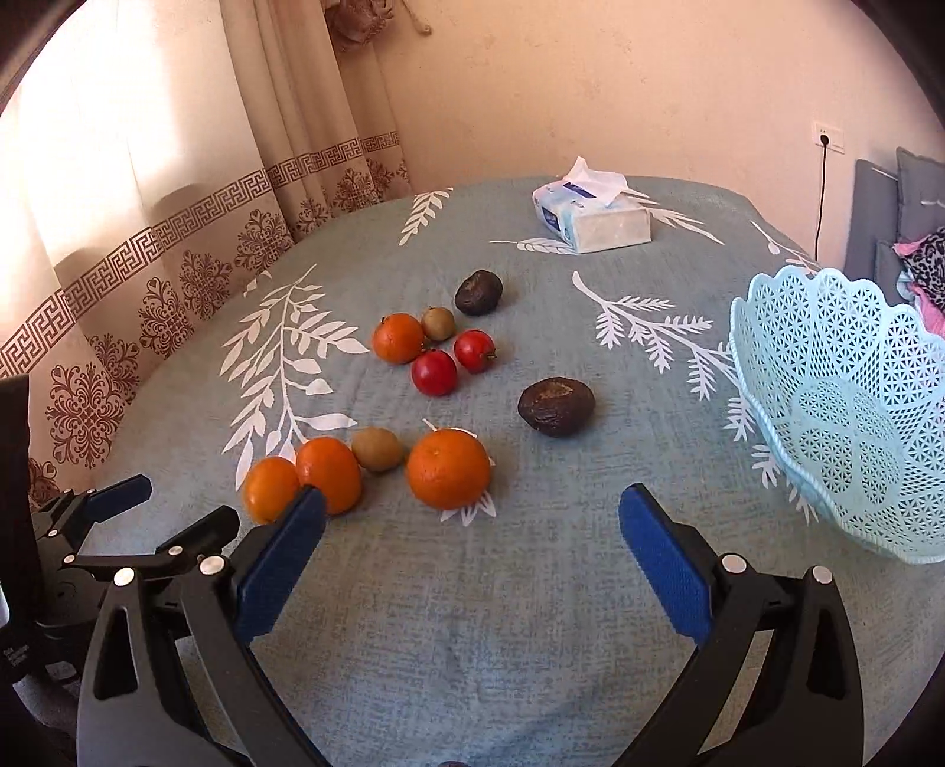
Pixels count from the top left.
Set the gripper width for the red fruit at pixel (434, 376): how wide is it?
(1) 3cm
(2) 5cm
(1)
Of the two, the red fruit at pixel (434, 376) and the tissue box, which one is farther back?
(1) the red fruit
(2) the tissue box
(2)
